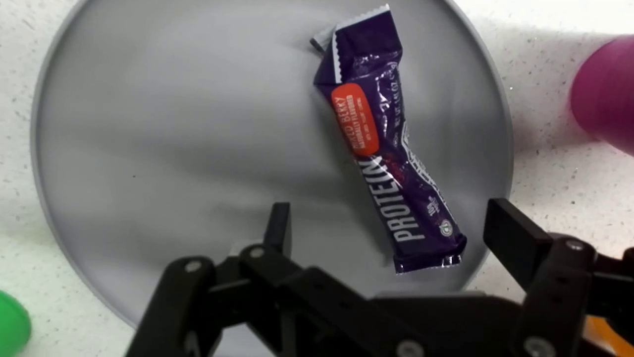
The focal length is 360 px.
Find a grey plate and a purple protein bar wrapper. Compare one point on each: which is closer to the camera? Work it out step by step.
Grey plate: pixel (185, 134), depth ≈ 20.7 cm
Purple protein bar wrapper: pixel (357, 81), depth ≈ 17.3 cm
Compare the depths: 17.3 < 20.7
Closer to the camera: purple protein bar wrapper
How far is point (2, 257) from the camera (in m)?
0.23
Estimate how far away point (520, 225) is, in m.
0.13
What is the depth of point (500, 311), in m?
0.09
